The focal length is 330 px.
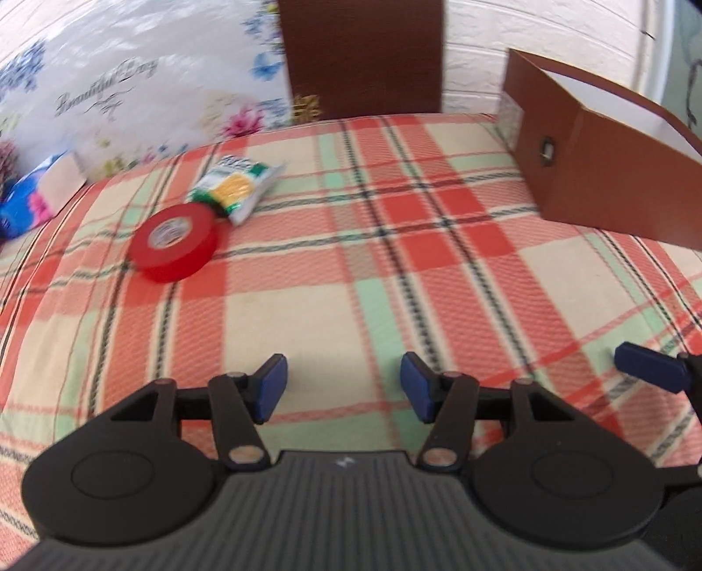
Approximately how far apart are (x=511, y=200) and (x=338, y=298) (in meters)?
0.180

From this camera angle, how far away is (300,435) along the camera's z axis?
0.141 m

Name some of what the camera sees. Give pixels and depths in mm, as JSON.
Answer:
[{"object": "brown open box", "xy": [610, 175], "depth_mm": 183}, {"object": "plaid tablecloth", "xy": [351, 272], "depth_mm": 209}, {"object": "red tape roll", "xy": [173, 244], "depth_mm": 213}]

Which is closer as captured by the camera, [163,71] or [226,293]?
[226,293]

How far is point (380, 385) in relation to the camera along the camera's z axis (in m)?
0.157

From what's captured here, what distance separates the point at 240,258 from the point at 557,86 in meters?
0.280

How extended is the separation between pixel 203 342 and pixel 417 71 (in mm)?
401

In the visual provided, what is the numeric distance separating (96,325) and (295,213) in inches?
6.97

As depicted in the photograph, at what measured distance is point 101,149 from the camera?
1.109 feet

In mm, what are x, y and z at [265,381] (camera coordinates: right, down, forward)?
(-27, 35, 110)

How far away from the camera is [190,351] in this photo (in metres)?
0.172

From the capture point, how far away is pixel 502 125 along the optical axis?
31.5 centimetres

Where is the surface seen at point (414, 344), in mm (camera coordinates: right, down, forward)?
(39, 33, 171)

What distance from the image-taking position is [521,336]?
0.169 meters

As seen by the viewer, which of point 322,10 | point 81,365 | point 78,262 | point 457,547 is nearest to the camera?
point 457,547

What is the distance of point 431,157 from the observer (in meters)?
0.299

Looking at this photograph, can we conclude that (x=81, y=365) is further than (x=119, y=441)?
Yes

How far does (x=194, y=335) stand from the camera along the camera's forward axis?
0.180 m
